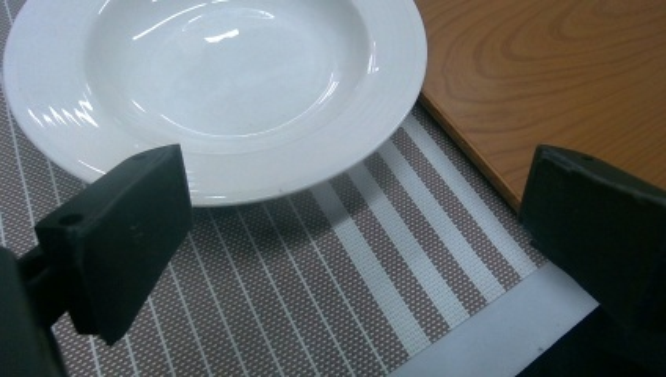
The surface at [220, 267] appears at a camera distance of 16 centimeters.
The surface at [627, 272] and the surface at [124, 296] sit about 10 centimeters from each other.
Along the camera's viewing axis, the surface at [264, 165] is 15 centimeters out.
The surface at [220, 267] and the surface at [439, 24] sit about 21 centimeters from each other.
